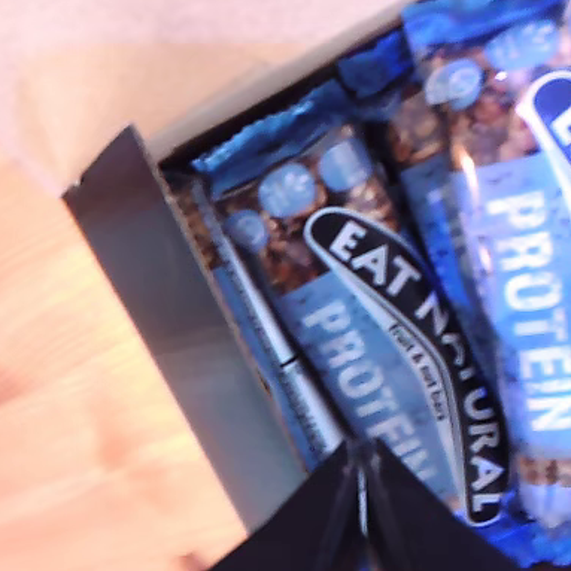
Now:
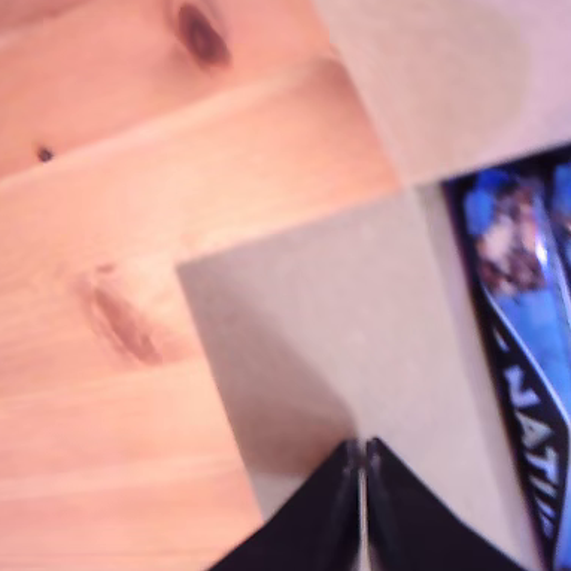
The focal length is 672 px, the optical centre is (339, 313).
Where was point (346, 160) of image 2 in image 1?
hidden
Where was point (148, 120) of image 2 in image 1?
out of view
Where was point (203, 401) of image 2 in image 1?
[45, 431]
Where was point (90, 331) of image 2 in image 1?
out of view
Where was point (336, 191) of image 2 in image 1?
hidden
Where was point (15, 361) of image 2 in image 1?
out of view
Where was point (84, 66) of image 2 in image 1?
out of view
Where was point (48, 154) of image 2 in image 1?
out of view
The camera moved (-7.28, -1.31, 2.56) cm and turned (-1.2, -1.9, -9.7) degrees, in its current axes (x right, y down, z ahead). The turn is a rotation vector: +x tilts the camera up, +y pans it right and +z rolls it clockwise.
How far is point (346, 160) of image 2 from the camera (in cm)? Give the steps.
Same point in image 1: hidden, so can't triangulate
Estimated depth ≈ 23.6 cm
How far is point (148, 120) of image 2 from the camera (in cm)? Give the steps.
Same point in image 1: out of view, so can't triangulate
Estimated depth ≈ 26.3 cm
